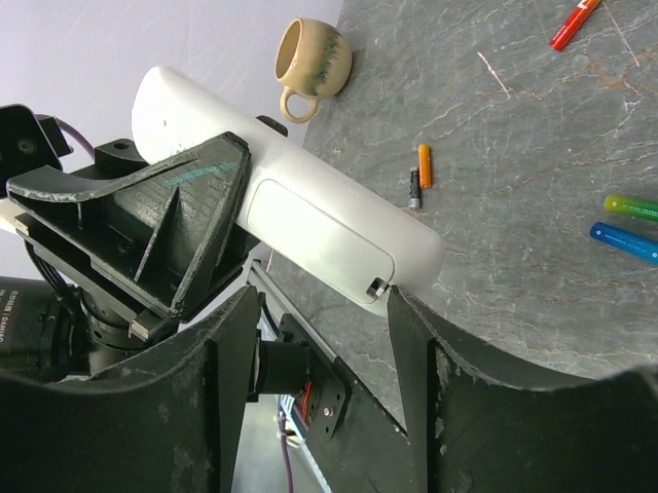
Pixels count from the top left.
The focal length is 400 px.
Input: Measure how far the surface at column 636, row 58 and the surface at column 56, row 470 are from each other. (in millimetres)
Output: 322
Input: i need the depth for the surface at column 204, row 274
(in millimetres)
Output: 171
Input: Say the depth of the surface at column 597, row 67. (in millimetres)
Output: 258
